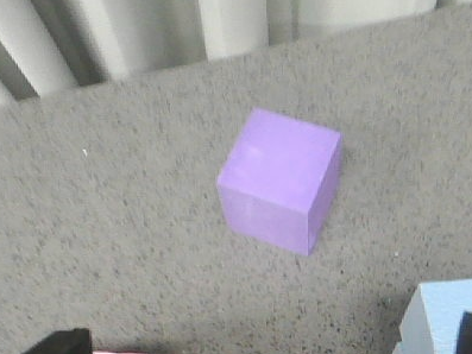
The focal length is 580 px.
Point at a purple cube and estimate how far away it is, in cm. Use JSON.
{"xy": [278, 177], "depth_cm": 34.2}
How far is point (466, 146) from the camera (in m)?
0.419
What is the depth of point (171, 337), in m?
0.363
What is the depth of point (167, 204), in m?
0.408
